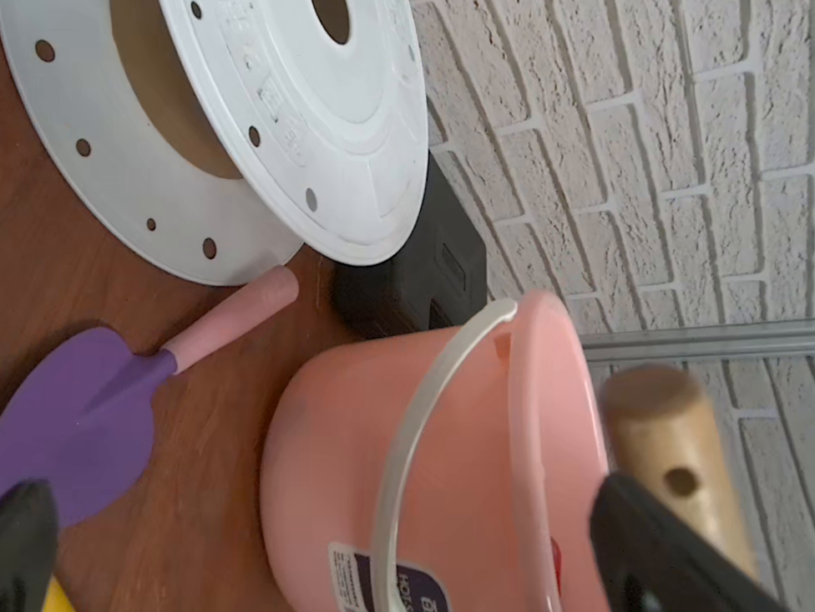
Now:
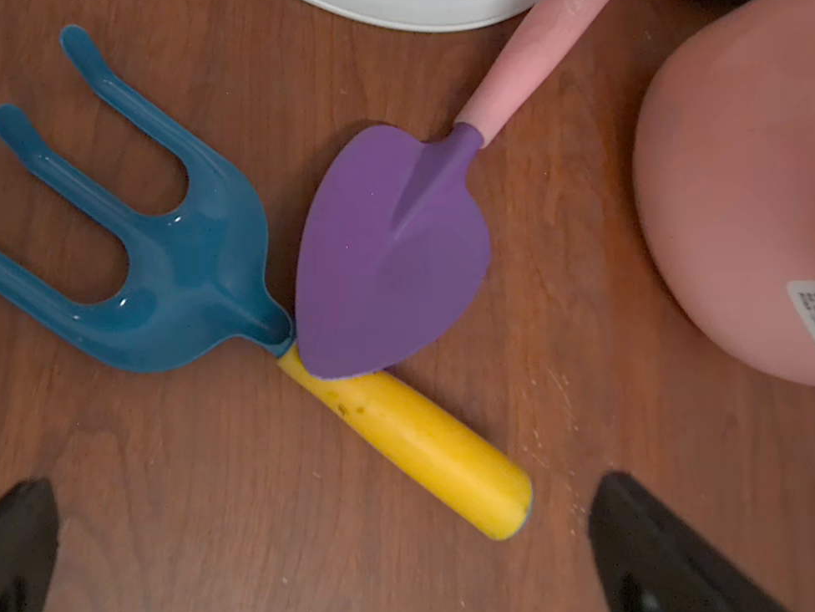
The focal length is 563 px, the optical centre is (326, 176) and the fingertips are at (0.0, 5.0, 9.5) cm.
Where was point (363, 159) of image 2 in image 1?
[84, 349]
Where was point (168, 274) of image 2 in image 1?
out of view
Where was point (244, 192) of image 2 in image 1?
out of view
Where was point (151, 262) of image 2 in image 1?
out of view
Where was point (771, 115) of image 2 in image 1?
[351, 420]
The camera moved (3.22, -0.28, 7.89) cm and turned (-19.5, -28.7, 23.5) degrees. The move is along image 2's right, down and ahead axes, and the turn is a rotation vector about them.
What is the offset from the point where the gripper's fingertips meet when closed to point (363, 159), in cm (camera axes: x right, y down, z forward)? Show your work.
Match in image 1: (84, 349)
Lens distortion: small, but non-square pixels can throw off triangulation
Depth by eye: about 20.9 cm
Right of the camera = (x - centre x) * depth / focal length = (363 - 326) * 20.9 / 563 = 1.4 cm
Down from the camera = (y - centre y) * depth / focal length = (159 - 176) * 20.9 / 563 = -0.6 cm
Offset = (right, down, depth) - fingertips = (1.4, -0.6, 20.9) - (0.0, 5.0, 9.5) = (1.4, -5.6, 11.4) cm
Would closing now pinch that exact spot? no
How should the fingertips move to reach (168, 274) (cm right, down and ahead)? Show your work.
Match in image 1: out of view, so can't triangulate
Depth by eye: about 17.3 cm
Right of the camera: about -4.9 cm
Down from the camera: about 2.8 cm
Offset = (right, down, depth) - fingertips = (-4.9, 2.8, 17.3) - (0.0, 5.0, 9.5) = (-4.9, -2.2, 7.8) cm
Would closing now pinch that exact spot? no
